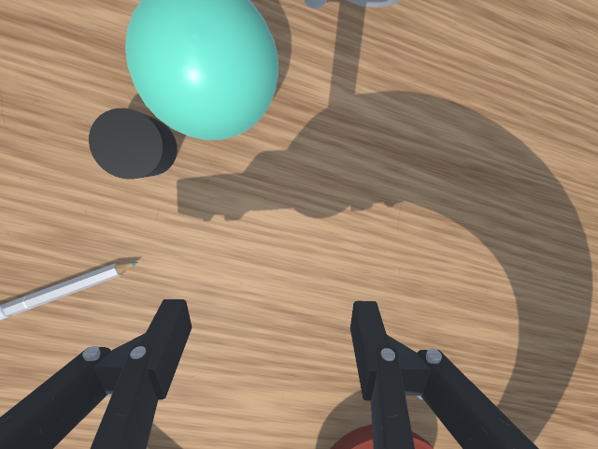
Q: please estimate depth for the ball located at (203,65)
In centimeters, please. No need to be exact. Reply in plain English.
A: Estimated at 12 cm.
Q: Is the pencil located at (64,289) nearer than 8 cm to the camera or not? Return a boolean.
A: false
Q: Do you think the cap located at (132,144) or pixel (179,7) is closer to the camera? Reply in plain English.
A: Pixel (179,7) sits closer.
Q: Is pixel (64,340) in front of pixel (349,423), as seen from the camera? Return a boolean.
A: true
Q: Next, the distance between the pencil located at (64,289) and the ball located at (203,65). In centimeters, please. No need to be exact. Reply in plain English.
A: They're about 15 cm apart.
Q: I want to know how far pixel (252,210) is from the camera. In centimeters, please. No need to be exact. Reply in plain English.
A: Around 20 cm.
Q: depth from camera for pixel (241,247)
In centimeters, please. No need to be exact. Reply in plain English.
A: Roughly 20 cm.
